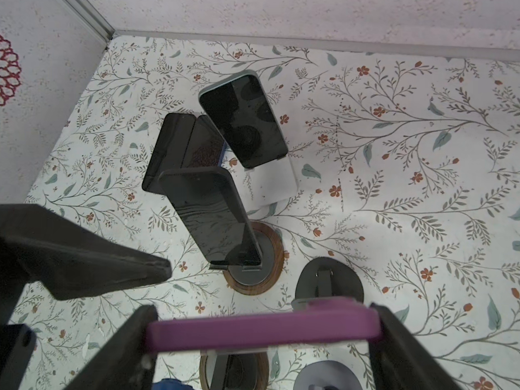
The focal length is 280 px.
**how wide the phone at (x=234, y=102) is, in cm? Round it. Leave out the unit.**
7

